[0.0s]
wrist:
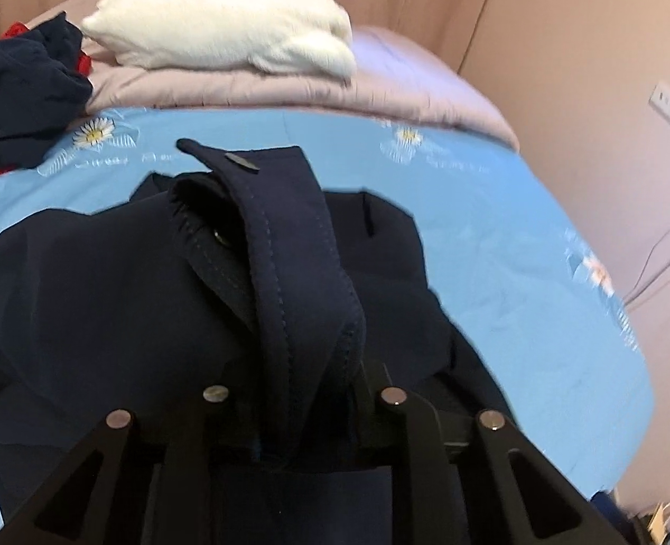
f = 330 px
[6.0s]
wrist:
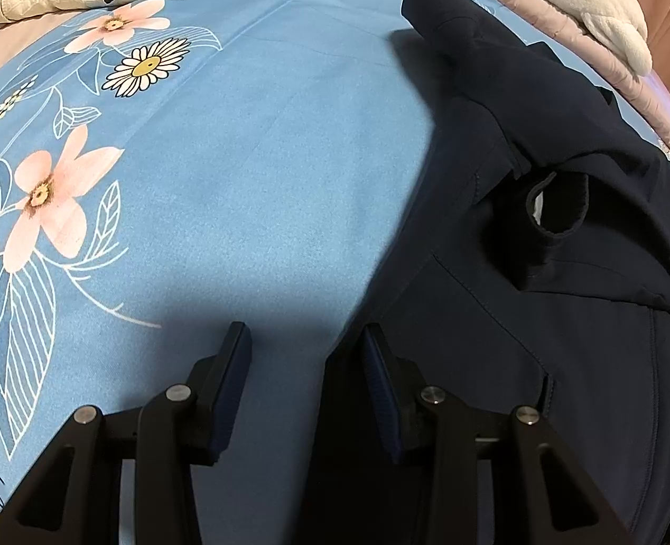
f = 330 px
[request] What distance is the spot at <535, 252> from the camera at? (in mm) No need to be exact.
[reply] 124
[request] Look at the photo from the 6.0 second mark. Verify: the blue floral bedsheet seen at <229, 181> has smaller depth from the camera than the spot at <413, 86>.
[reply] yes
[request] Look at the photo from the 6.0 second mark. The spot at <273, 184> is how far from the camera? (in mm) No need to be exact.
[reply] 132
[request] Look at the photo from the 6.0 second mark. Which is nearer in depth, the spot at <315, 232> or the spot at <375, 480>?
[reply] spot at <375, 480>
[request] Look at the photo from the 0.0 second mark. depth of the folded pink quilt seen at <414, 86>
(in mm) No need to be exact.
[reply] 618
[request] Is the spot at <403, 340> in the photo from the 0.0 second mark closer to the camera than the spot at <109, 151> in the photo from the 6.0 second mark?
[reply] no
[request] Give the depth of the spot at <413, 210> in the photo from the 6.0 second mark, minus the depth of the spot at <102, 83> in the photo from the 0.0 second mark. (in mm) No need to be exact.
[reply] -250
